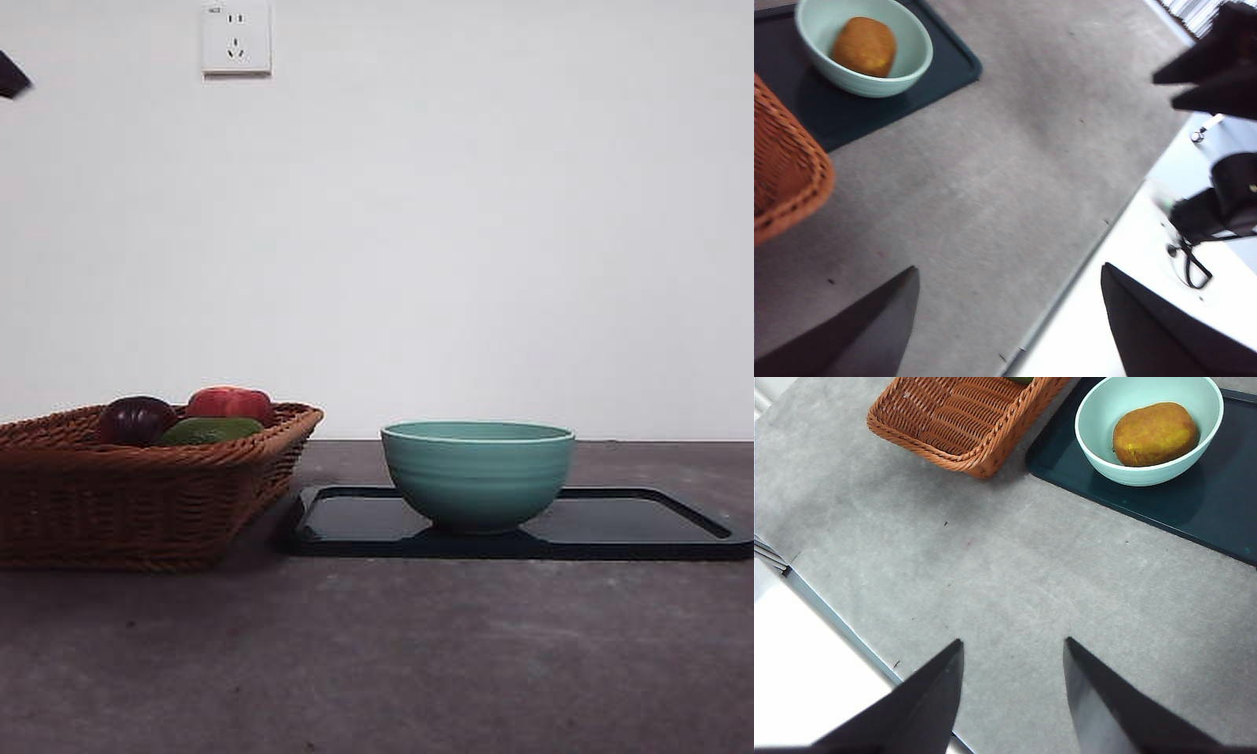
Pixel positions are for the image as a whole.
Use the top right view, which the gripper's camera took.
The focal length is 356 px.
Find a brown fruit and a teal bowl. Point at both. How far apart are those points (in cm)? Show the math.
Brown fruit: pixel (864, 47), depth ≈ 34.7 cm
Teal bowl: pixel (915, 70), depth ≈ 37.1 cm
Difference in the image plane ≈ 4.5 cm
Depth difference = 37.1 - 34.7 = 2.4 cm
Distance = √(difference in the image plane² + depth difference²) = √(4.5² + 2.4²) = 5.1 cm
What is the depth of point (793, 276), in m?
0.274
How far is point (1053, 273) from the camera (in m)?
0.386
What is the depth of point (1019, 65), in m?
0.523
